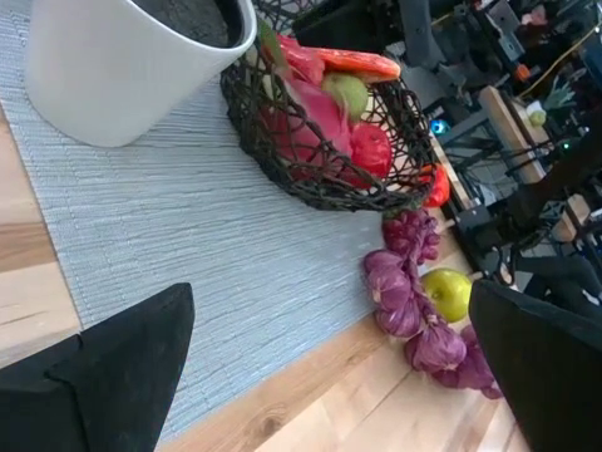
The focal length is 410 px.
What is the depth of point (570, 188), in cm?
61.4
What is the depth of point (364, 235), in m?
0.53
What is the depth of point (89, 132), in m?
0.29
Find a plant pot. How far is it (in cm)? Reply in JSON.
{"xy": [117, 68], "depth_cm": 23.9}
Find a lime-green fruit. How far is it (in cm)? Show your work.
Pixel: (345, 87)
Edges: (332, 73), (365, 109)
Size in the image = √((365 − 332)² + (109 − 73)²) = 49 px
True size ≈ 6.1 cm
Distance from the camera = focal length × true size ÷ size in the image = 410 × 6.1 ÷ 49 = 51.0 cm
